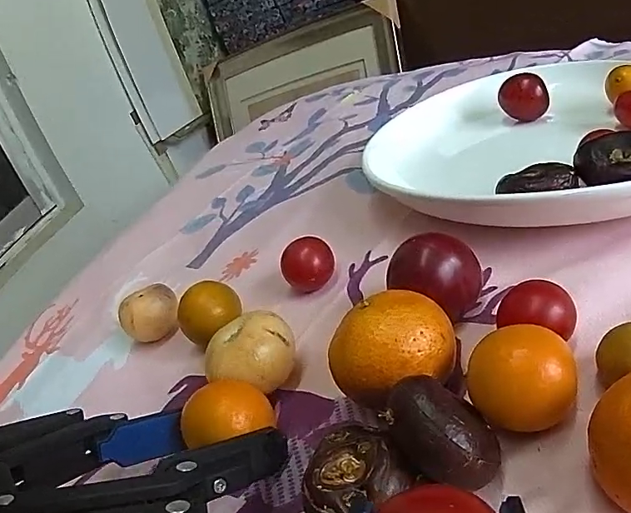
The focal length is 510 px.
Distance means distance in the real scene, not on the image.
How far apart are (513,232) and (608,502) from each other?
0.523 feet

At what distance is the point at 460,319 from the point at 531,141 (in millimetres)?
184

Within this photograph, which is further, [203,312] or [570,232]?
[203,312]

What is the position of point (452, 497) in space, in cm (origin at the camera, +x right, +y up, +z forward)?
(2.8, -5.1, 9.7)

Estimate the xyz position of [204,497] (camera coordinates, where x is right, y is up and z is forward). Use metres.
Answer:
(-0.037, -0.071, 0.144)

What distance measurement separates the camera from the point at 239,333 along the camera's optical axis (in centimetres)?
22.3

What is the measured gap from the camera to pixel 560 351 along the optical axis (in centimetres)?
14.3

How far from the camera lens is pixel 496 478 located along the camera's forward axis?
14.3 centimetres

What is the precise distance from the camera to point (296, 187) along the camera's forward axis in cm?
43.5

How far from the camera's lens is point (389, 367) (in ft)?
0.545

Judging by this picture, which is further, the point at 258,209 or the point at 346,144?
the point at 346,144

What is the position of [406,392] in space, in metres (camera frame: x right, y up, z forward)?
(0.026, -0.039, 0.143)

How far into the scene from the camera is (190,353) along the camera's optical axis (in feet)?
0.962

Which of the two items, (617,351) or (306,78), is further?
(306,78)

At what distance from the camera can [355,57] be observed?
48.92 inches

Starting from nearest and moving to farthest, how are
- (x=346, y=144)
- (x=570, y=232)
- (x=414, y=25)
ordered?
(x=570, y=232) → (x=346, y=144) → (x=414, y=25)

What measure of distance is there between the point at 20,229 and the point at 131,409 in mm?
1238

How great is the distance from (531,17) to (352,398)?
1113mm

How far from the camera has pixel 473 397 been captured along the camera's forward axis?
153 millimetres

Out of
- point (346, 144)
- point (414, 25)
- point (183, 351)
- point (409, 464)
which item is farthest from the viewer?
point (414, 25)

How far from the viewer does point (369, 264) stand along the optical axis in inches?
11.07

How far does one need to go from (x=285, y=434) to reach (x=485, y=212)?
0.436 feet

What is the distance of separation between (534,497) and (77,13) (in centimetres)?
159.1
